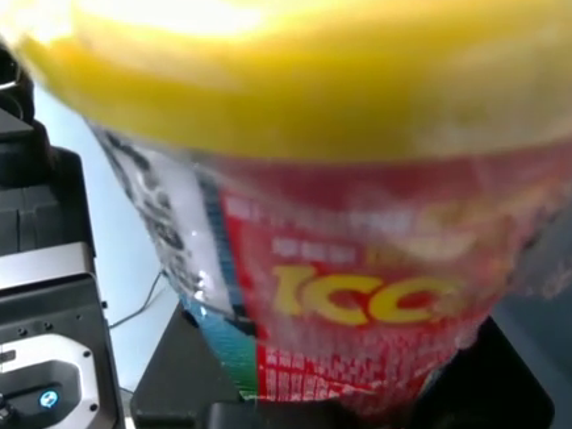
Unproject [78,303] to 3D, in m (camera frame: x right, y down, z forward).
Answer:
(-0.232, 0.100, 0.477)

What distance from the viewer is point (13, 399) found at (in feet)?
1.312

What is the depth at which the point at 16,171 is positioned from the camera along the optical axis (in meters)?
0.550

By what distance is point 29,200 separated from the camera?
1.830 ft

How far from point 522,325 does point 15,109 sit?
22.13 inches

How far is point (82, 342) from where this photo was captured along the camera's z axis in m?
0.448

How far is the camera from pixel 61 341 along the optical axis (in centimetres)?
44.5

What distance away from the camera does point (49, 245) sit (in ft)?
1.691

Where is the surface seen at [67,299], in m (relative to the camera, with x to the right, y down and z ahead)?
(-0.245, 0.095, 0.478)

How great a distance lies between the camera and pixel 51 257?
50.5 centimetres

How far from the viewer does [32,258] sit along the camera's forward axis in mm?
501

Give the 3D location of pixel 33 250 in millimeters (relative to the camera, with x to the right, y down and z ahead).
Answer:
(-301, 44, 508)

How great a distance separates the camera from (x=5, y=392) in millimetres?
402

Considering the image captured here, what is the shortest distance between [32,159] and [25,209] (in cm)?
6.5

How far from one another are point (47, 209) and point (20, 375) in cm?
21.8
